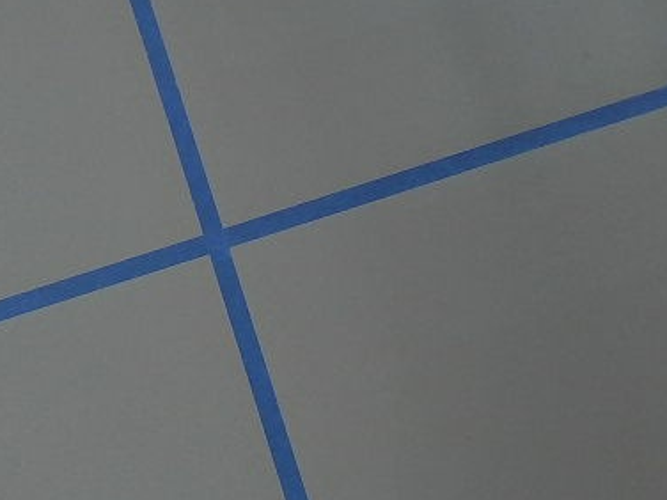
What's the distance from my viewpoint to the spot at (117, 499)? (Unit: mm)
roughly 381 millimetres
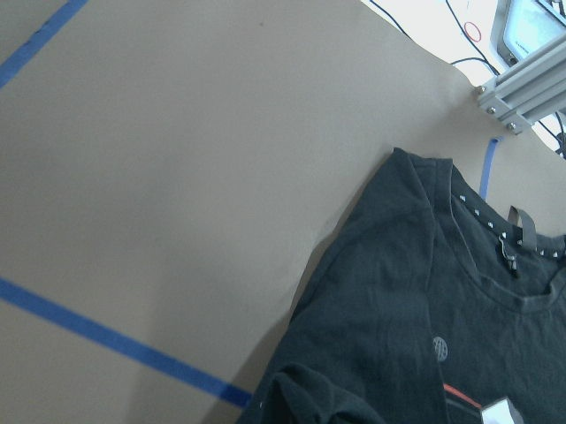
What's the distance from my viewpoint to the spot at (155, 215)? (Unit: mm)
roughly 272 millimetres
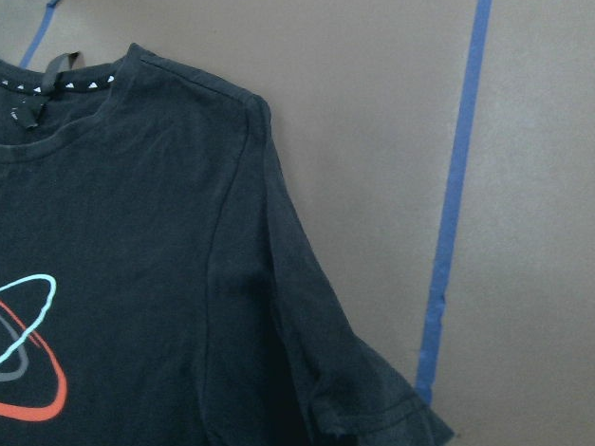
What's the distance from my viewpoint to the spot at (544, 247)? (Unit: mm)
roughly 261 millimetres
